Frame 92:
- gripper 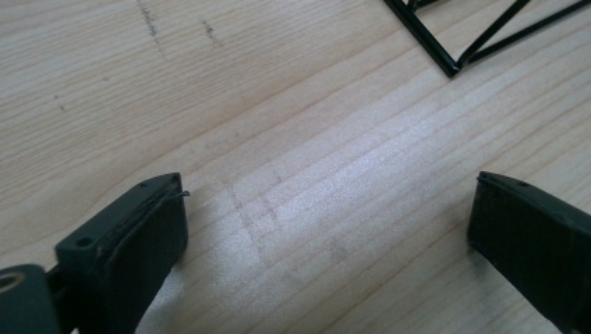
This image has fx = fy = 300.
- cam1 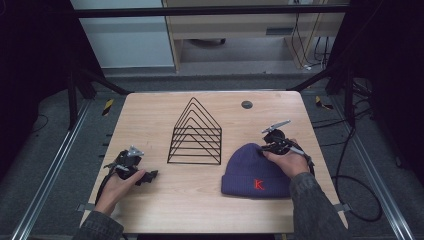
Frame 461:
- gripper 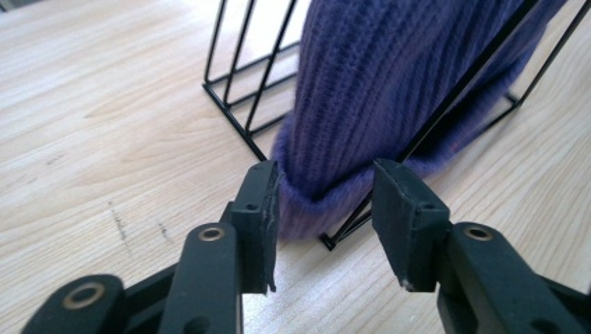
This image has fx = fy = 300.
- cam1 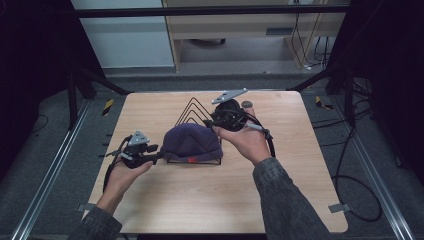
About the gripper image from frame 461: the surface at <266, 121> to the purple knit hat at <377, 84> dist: 12.9 cm
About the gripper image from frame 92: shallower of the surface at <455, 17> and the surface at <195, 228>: the surface at <195, 228>
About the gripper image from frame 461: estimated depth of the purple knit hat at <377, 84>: 10.4 cm
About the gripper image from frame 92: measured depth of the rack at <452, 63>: 11.8 cm
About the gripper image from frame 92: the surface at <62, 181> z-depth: 10.7 cm
